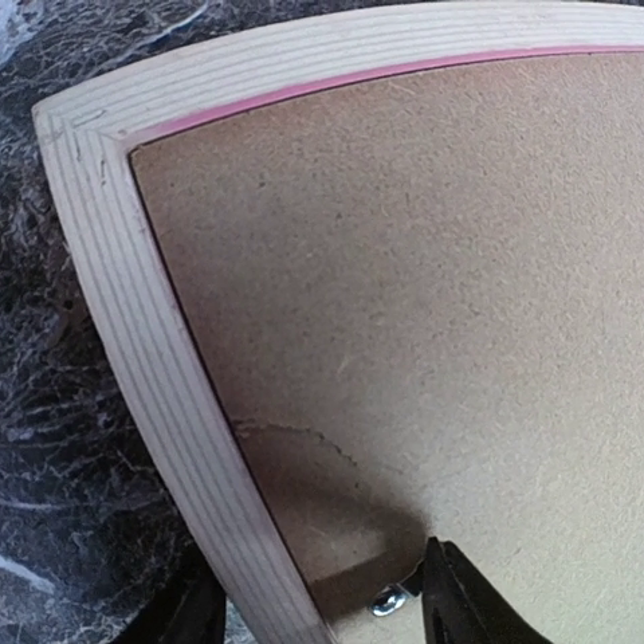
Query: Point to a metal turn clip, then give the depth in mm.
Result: (388,603), 104 mm
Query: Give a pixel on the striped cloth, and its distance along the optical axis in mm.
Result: not in the image
